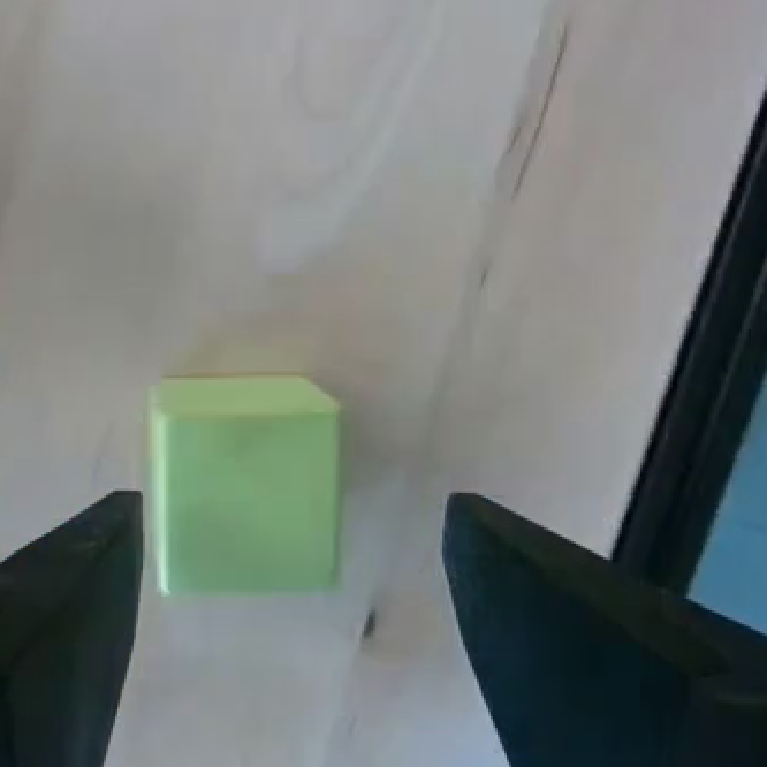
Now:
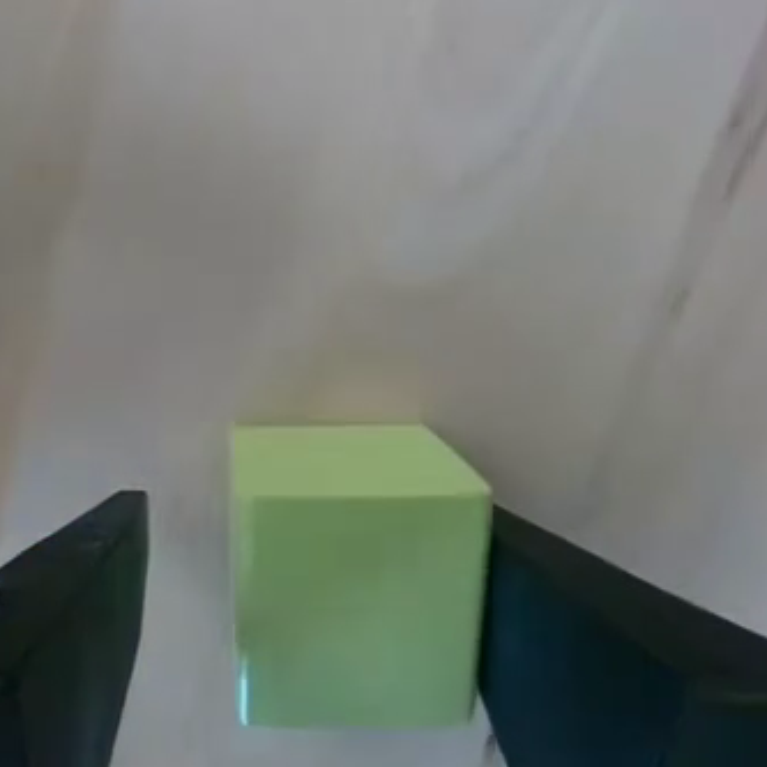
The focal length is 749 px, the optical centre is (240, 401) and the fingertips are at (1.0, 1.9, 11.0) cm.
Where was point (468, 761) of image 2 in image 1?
[344, 625]
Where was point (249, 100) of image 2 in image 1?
[148, 131]
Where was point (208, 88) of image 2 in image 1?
[116, 123]
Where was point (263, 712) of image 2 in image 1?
[180, 584]
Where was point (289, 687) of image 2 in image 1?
[200, 565]
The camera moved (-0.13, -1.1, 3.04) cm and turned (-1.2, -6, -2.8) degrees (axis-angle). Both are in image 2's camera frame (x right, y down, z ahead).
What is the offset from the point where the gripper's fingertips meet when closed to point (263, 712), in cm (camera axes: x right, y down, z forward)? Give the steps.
Same point in image 1: (180, 584)
Lens distortion: small
With the camera's turn undone = (180, 584) rotated by (1.2, 6, 2.8) degrees = (250, 566)
Shift in y = 566 - 712 = -146 px
Pixels from centre = 566 - 401 = 165 px
Depth = (focal length * move down - pixels from centre * move ahead) / shift = (749 * (-1.1) - 165 * 3.04) / (-146) = (-823.9 - 501.6) / (-146) = -1325.5 / (-146) = 9.1 cm
Right of the camera = (x - centre x) * depth / focal length = (263 - 240) * 9.1 / 749 = 0.3 cm
Down from the camera = (y - centre y) * depth / focal length = (712 - 401) * 9.1 / 749 = 3.8 cm
From the fingertips = (right, down, depth) - fingertips = (0.3, 3.8, 9.1) - (1.0, 1.9, 11.0) = (-0.7, 1.9, -1.9) cm
Is that point where the fingertips would close? maybe
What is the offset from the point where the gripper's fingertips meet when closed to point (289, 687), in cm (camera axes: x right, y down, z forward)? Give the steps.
Same point in image 1: (200, 565)
Lens distortion: small
With the camera's turn undone = (200, 565) rotated by (1.2, 6, 2.8) degrees = (271, 548)
Shift in y = 548 - 687 = -139 px
Pixels from centre = 548 - 401 = 147 px
Depth = (focal length * move down - pixels from centre * move ahead) / shift = (749 * (-1.1) - 147 * 3.04) / (-139) = (-823.9 - 446.88) / (-139) = -1270.78 / (-139) = 9.1 cm
Right of the camera = (x - centre x) * depth / focal length = (289 - 240) * 9.1 / 749 = 0.6 cm
Down from the camera = (y - centre y) * depth / focal length = (687 - 401) * 9.1 / 749 = 3.5 cm
From the fingertips = (right, down, depth) - fingertips = (0.6, 3.5, 9.1) - (1.0, 1.9, 11.0) = (-0.4, 1.6, -1.9) cm
Is that point where the fingertips would close? yes
